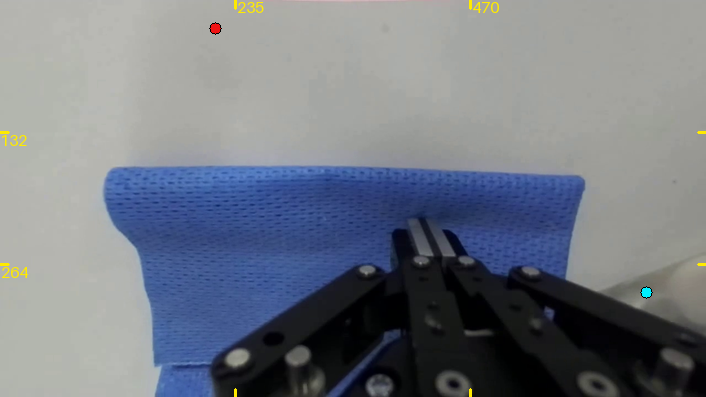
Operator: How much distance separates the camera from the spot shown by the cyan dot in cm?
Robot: 19.9
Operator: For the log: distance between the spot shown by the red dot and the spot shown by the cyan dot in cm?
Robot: 23.0
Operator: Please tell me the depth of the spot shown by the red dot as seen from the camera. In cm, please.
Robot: 15.4
